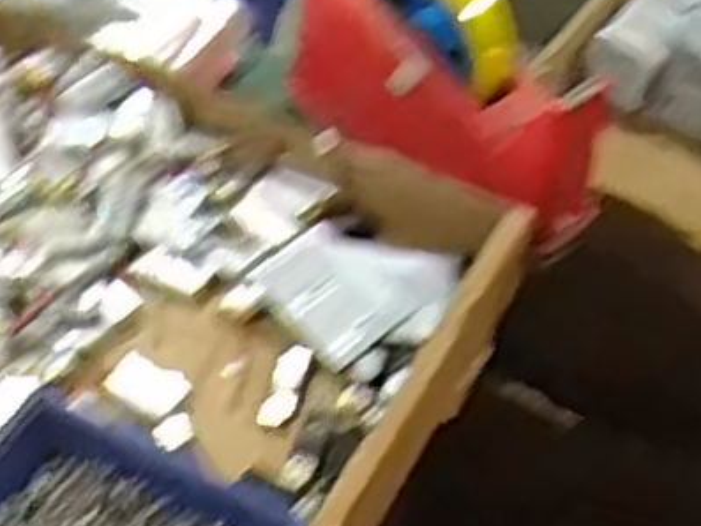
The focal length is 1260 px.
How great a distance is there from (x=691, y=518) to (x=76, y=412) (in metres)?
0.70

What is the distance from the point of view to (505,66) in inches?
27.09

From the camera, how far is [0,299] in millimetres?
613

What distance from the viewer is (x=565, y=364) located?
3.608 ft

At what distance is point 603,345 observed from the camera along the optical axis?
1.06 m

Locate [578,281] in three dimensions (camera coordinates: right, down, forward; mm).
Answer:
(187, 16, 1042)

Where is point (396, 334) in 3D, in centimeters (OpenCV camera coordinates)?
(2.4, 3.8, 65.9)

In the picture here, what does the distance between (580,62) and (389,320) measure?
0.47m

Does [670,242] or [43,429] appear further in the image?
[670,242]

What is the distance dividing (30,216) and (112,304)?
6.3 centimetres

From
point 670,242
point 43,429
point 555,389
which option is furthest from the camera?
point 555,389

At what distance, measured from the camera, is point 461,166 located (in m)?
0.72

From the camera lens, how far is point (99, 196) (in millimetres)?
673

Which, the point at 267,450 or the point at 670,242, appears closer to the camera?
the point at 267,450

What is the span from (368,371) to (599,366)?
0.48 m

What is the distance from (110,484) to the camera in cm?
55.9

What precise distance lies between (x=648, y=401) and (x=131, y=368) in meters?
0.57

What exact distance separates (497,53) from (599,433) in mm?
522

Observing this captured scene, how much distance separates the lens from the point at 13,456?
556 mm

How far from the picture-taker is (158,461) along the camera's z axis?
579mm

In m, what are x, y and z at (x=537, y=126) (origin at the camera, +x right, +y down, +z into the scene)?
(0.094, -0.068, 0.642)

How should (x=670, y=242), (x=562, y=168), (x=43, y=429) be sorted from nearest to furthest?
(x=43, y=429) → (x=562, y=168) → (x=670, y=242)
